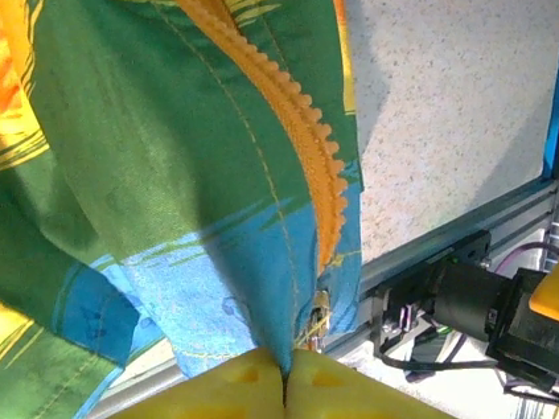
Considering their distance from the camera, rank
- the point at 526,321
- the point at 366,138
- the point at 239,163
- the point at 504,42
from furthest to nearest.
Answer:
the point at 504,42, the point at 526,321, the point at 366,138, the point at 239,163

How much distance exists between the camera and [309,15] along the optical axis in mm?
135

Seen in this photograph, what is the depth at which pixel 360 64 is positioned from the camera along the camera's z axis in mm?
345

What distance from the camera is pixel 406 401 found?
7.3cm

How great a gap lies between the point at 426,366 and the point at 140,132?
1.542 ft

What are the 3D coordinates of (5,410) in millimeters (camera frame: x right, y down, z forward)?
(-111, 81, 208)

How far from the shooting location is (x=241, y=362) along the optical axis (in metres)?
0.084

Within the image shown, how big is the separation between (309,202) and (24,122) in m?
0.134

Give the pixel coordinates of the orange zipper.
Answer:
[284, 113]

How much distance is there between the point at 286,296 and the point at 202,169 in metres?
0.036

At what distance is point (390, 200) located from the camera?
41.3 cm

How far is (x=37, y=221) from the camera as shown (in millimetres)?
205

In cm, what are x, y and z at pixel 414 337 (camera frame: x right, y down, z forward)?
(12.8, 12.2, 49.4)

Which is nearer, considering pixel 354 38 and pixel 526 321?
pixel 354 38

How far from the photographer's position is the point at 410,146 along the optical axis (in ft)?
1.361

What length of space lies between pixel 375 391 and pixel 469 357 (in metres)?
0.593

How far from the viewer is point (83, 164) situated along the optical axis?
0.407ft

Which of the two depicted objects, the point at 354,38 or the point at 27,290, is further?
the point at 354,38
